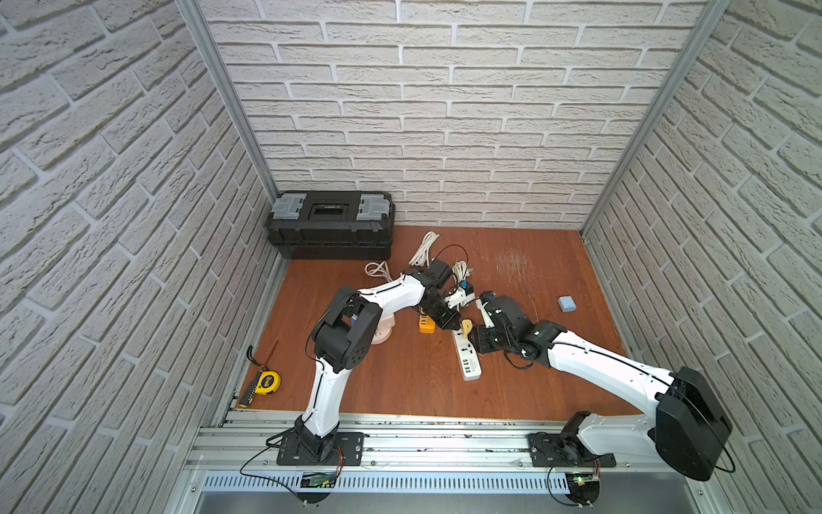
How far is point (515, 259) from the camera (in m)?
1.142
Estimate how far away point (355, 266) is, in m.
1.098
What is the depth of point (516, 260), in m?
1.140
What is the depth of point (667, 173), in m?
0.858
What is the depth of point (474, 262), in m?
1.138
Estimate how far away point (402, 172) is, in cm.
107.8
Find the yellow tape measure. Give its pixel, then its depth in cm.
(265, 382), 83.6 cm
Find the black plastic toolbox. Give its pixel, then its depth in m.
(300, 225), 1.005 m
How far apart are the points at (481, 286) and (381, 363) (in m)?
0.420
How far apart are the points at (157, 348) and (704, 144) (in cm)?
131.4
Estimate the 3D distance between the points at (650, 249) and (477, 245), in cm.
53.7
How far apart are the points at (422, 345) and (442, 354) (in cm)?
6.5
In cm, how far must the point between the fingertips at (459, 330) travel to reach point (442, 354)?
8.5
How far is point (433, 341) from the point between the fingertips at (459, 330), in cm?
8.6
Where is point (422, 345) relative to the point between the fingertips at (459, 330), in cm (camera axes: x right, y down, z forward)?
-10.9, 4.8, 0.5
